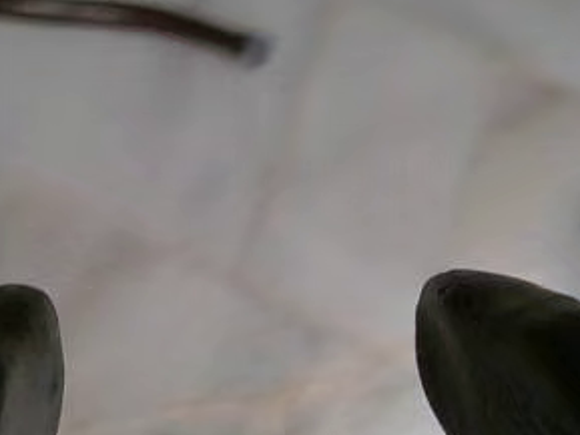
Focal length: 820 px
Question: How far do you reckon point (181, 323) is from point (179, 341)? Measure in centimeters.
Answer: Roughly 1.4 cm.

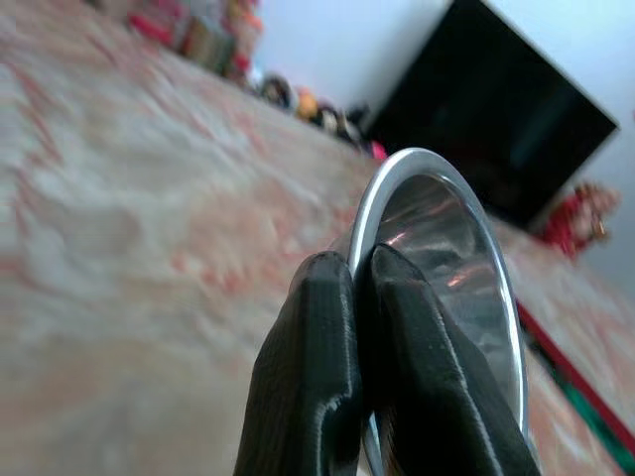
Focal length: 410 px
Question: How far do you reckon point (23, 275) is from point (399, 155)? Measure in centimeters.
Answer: Roughly 20.8 cm.

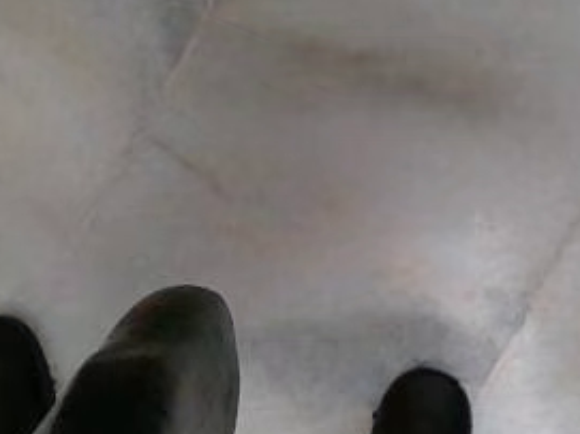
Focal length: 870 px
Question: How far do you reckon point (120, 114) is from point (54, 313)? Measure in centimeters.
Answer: Roughly 16.0 cm.

